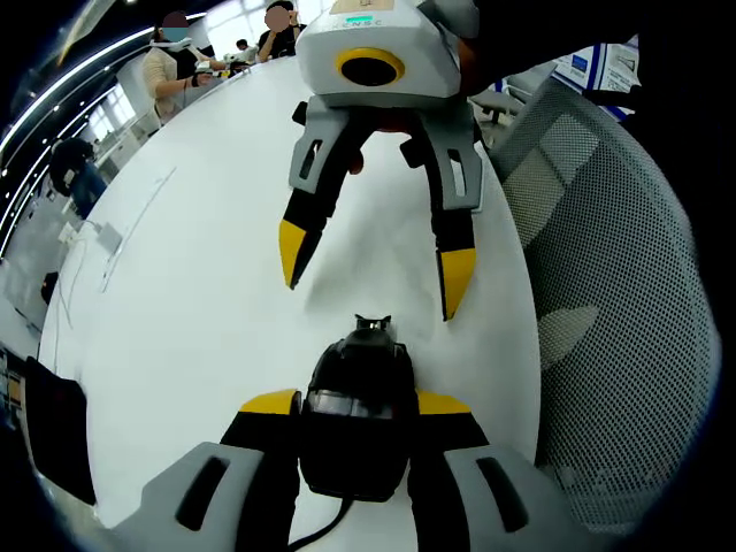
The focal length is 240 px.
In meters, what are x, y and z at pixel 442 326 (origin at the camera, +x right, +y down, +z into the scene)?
(0.060, 0.035, 0.175)

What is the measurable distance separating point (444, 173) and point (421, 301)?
10.0cm

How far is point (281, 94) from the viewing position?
49.7cm

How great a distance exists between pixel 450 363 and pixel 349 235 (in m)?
0.142

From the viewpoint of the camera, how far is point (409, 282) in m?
0.195

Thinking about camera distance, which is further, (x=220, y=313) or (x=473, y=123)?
(x=220, y=313)

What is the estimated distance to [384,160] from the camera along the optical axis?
0.908 feet

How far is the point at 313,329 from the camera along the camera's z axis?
0.183 meters

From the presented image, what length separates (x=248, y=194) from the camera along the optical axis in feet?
0.898

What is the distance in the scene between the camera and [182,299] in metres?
0.209

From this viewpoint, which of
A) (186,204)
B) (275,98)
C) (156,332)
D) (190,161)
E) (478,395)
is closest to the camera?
(478,395)

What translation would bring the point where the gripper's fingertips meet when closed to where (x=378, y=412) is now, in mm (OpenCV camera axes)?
(2, -11, -36)

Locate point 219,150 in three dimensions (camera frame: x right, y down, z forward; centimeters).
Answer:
(-28.0, -25.4, 36.6)

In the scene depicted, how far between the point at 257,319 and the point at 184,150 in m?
0.553

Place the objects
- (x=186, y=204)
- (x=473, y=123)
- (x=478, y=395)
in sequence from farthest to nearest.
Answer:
(x=186, y=204)
(x=478, y=395)
(x=473, y=123)

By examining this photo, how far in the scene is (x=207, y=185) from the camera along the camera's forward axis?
30.5 centimetres

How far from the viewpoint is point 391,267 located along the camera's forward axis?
0.203 metres

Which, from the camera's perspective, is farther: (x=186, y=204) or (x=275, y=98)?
(x=275, y=98)

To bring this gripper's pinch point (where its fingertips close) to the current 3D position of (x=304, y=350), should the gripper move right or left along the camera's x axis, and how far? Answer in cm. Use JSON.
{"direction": "left", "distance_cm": 4.8}

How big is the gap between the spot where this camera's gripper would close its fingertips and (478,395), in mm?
90

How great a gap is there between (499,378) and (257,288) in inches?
8.48

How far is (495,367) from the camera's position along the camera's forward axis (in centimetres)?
15.5

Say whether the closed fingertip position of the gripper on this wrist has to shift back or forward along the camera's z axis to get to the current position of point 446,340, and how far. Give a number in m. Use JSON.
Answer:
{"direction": "forward", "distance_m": 0.054}

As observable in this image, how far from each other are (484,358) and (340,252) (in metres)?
0.149

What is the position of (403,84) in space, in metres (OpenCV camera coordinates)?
(0.019, -0.090, 0.085)

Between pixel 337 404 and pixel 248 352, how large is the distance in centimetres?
12.9

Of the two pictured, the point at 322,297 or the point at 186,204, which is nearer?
the point at 322,297
